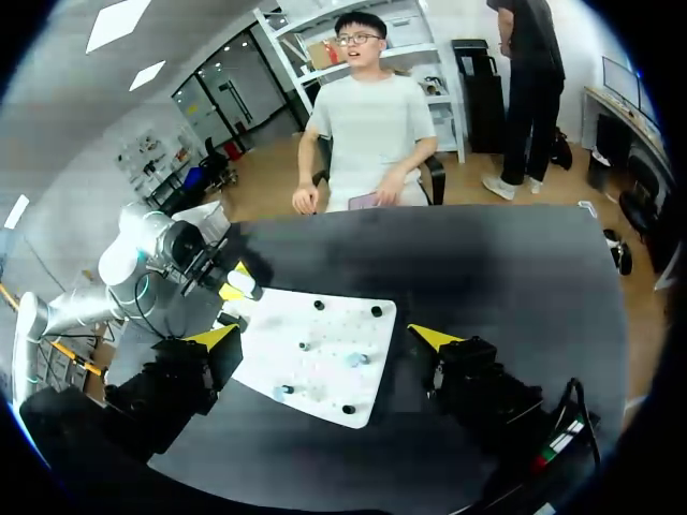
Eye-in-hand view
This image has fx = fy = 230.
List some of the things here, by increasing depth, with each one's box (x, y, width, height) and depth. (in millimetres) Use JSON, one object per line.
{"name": "white board", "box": [222, 289, 174, 139], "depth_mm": 255}
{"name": "white plastic bin", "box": [172, 201, 59, 43], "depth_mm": 530}
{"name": "black office chair", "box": [312, 137, 133, 69], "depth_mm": 726}
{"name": "white metal shelf", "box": [427, 94, 26, 11], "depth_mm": 1285}
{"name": "white metal shelf", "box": [437, 143, 21, 9], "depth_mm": 1715}
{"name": "black office chair", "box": [199, 137, 30, 51], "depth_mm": 3205}

